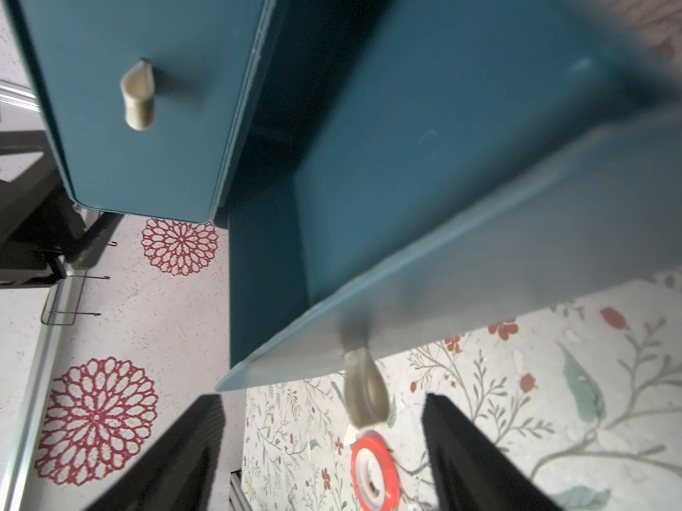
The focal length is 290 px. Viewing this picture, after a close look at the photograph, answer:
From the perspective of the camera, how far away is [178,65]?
103 millimetres

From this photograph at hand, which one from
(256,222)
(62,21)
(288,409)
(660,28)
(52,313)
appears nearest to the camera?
(62,21)

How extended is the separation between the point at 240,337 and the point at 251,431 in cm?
47.9

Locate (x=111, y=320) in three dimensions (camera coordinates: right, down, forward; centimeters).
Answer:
(-49.6, 12.9, 58.5)

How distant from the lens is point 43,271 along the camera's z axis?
18.8 cm

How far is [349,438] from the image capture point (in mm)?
287

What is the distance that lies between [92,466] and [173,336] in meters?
0.25

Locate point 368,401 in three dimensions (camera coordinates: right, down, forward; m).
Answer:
(0.008, 0.043, 0.092)

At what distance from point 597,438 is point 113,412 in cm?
75.2

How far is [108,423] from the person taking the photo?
1.808 feet

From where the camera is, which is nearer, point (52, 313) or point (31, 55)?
point (31, 55)

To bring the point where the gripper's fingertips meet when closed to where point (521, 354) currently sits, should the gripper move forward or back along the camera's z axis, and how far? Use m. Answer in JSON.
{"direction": "forward", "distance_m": 0.068}

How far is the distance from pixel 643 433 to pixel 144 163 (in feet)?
0.81

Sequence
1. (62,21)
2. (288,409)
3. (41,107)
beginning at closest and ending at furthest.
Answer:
1. (62,21)
2. (41,107)
3. (288,409)

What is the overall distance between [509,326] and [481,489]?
119 millimetres

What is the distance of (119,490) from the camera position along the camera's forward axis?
0.06 meters

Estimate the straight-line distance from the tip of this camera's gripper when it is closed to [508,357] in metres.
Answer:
0.12

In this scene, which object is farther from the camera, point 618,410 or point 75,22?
point 618,410

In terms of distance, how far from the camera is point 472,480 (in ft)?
0.24

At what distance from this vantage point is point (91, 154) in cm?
13.0

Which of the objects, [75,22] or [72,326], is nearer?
[75,22]

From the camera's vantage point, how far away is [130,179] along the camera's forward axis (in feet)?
0.48

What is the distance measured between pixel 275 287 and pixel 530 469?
0.17 m

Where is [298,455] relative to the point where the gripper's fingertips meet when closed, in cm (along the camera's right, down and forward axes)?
(-5.1, 19.4, 28.0)

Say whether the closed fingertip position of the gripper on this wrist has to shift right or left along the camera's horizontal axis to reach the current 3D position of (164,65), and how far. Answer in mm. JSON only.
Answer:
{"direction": "left", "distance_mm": 61}

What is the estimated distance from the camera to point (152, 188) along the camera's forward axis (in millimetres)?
155

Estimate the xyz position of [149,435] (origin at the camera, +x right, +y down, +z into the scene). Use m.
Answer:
(-0.407, 0.355, 0.585)
